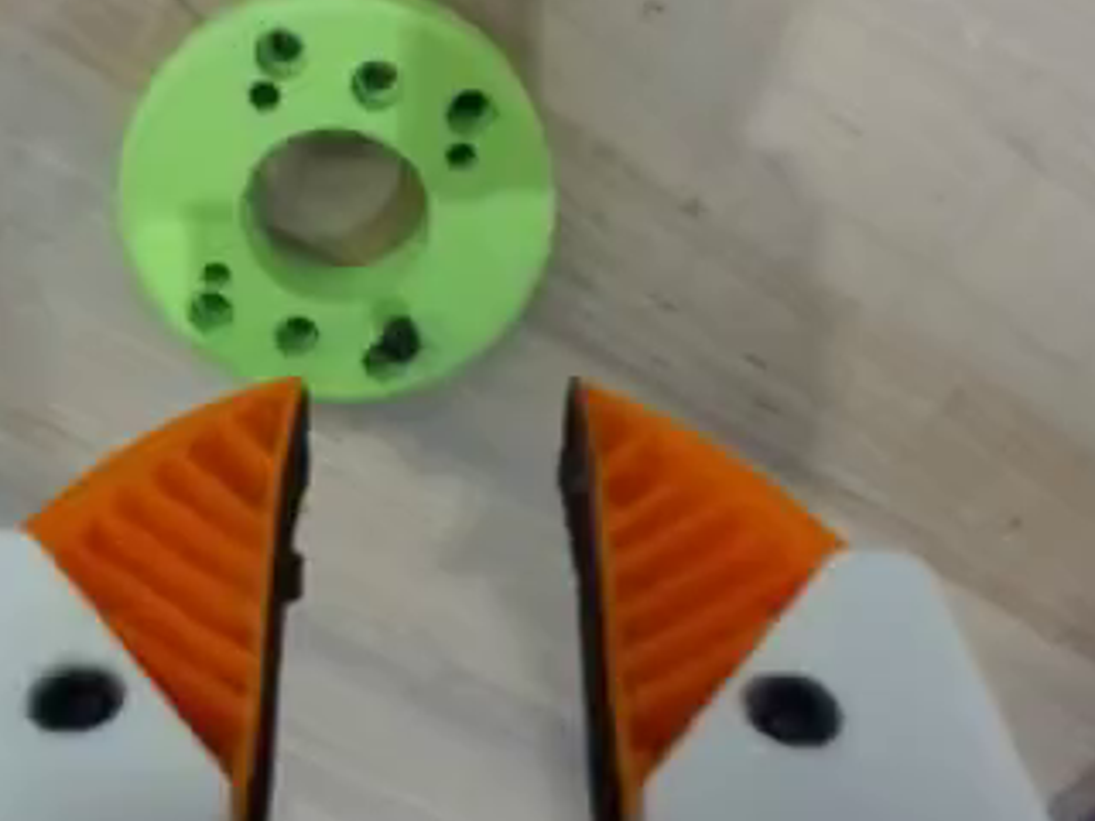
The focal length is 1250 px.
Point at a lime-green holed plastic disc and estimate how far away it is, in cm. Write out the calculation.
Position in the image: (340, 53)
Edges: (121, 189), (552, 189)
Span in the image = 552 - 121 = 431 px
Physical span ≈ 8.7 cm
Distance from the camera = focal length * physical span / span in the image = 1250 * 8.7 / 431 = 25.2 cm
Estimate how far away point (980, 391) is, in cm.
29.6
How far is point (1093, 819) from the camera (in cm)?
36.9
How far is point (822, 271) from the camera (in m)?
0.280
